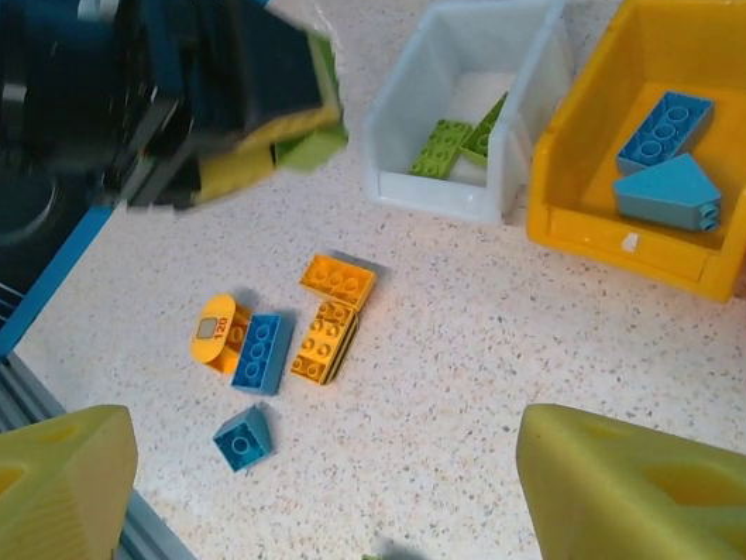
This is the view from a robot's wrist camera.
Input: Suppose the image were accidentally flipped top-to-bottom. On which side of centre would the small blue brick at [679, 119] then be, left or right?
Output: right
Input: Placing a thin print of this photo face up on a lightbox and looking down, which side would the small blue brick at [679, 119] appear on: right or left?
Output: right
